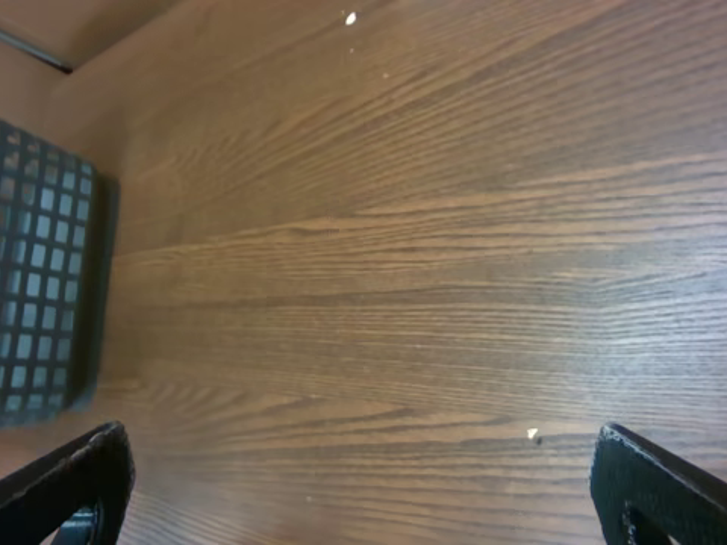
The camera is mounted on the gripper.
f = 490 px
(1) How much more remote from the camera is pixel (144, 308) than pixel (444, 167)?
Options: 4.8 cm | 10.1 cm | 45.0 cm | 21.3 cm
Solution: 21.3 cm
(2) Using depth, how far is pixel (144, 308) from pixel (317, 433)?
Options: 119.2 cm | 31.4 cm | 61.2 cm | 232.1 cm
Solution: 31.4 cm
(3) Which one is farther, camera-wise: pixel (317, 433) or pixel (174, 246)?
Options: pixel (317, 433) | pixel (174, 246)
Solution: pixel (174, 246)
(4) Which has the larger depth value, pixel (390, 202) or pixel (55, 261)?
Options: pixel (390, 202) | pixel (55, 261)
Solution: pixel (55, 261)
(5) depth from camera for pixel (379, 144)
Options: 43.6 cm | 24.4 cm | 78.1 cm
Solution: 43.6 cm
